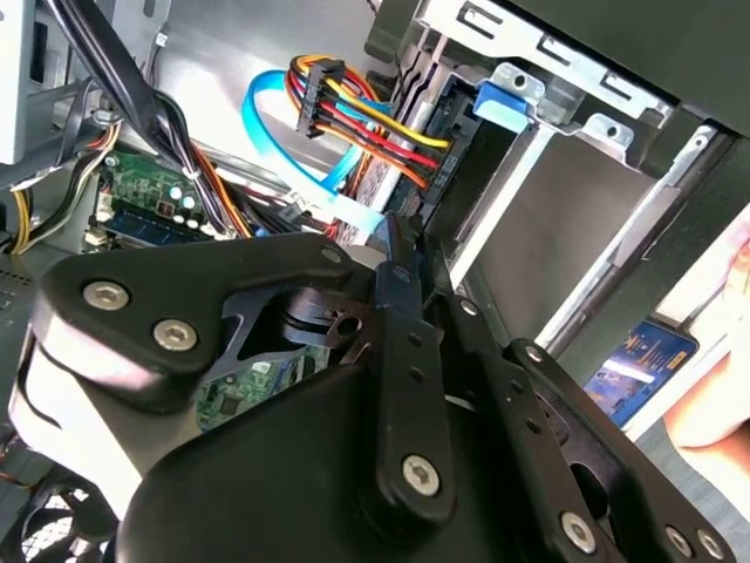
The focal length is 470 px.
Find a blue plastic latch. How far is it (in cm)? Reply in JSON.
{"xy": [496, 106], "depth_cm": 14.0}
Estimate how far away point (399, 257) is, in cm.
13.0
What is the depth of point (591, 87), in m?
0.132
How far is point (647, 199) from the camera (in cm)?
15.2
